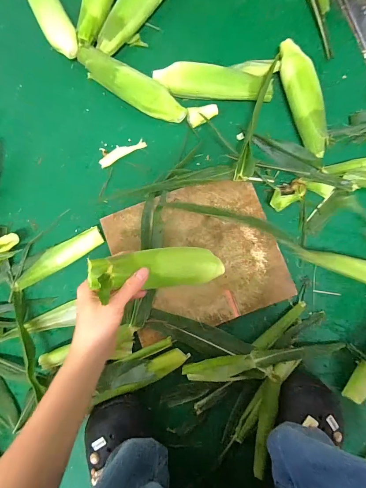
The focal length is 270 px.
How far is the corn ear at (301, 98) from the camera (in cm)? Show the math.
Endpoints: (286, 39), (323, 156)
Real size ≈ 23.6 cm
Apparent size = √((323 - 286)² + (156 - 39)²) = 123 px
Depth = focal length × real size / apparent size = 270 × 23.6 / 123 = 51.8 cm
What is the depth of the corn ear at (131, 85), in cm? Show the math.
Endpoints: (77, 52), (184, 118)
Real size ≈ 24.3 cm
Apparent size = √((184 - 77)² + (118 - 52)²) = 126 px
Depth = focal length × real size / apparent size = 270 × 24.3 / 126 = 52.1 cm
